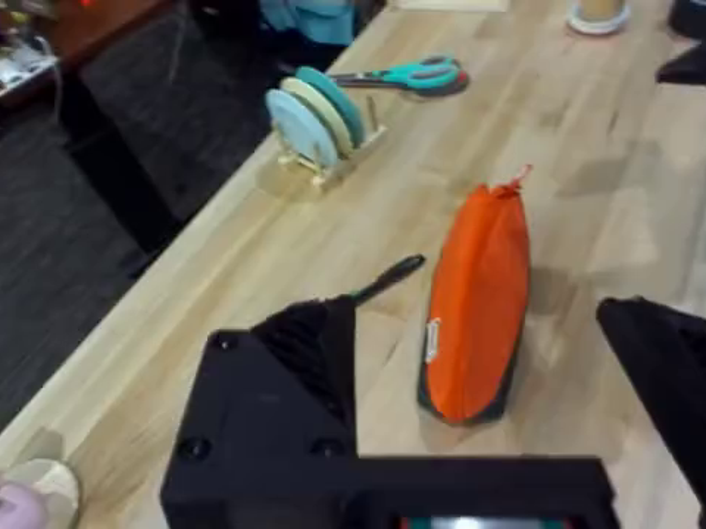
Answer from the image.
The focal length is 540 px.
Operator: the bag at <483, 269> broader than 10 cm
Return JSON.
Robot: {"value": false}
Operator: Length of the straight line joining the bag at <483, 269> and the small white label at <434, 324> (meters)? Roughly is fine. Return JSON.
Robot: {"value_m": 0.06}
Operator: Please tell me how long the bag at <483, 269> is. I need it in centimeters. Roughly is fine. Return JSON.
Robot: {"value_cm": 22}
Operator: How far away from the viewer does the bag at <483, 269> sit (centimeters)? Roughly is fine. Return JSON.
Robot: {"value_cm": 46}
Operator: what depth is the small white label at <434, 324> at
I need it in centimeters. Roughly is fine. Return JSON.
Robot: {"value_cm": 46}
